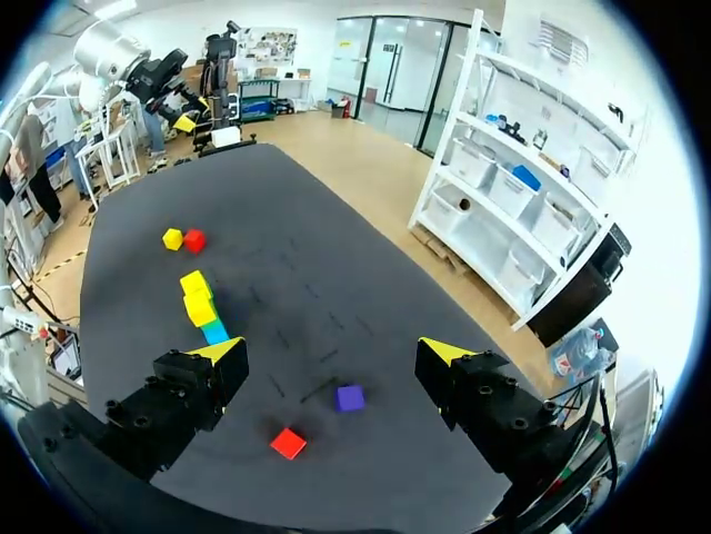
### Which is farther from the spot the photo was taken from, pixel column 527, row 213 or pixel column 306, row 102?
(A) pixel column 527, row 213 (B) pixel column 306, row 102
B

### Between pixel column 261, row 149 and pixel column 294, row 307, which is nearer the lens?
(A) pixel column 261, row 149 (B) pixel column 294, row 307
B

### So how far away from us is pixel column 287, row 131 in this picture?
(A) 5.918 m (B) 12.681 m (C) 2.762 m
C

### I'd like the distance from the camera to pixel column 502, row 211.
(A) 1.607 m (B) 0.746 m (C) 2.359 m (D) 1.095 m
D

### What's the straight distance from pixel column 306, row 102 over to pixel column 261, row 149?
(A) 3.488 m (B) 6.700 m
A

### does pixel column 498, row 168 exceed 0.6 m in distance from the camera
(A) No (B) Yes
B

